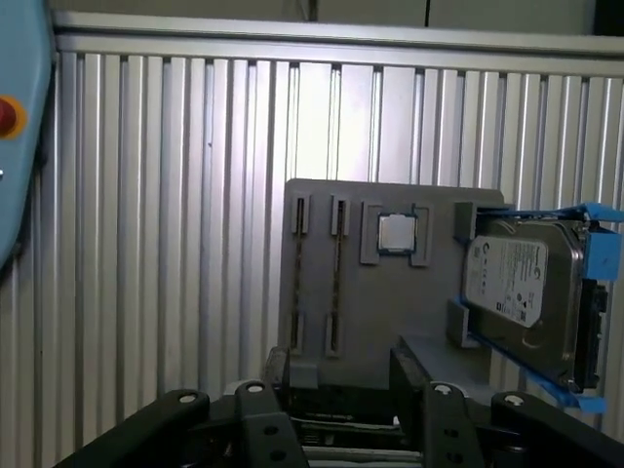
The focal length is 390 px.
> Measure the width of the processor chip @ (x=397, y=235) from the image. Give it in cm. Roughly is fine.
3 centimetres
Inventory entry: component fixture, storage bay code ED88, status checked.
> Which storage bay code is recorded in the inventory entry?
The recorded storage bay code is ED88.
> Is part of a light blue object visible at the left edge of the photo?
Yes, part of a light blue object is visible at the left edge.
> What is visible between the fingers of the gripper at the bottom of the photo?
A dark object
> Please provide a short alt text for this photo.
A gray fixture holds computer components in front of a ribbed metal surface, with a black gripper below.
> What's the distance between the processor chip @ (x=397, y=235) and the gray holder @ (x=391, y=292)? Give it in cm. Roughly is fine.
6 centimetres
